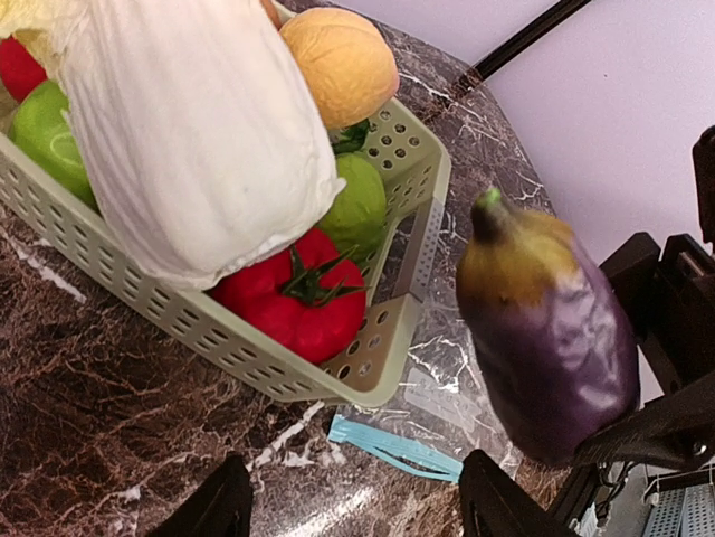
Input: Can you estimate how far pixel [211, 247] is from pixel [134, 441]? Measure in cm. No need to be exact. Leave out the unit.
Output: 14
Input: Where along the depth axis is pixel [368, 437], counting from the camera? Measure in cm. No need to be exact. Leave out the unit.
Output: 24
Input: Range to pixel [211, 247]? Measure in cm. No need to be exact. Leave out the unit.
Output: 8
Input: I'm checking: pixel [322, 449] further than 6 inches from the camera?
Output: yes
